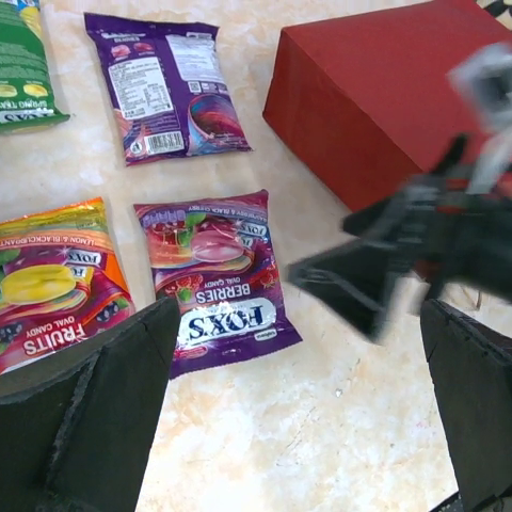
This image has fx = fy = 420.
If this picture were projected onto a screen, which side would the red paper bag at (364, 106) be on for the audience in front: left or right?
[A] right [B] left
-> [A]
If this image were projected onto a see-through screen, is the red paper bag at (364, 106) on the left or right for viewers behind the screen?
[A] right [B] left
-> [B]
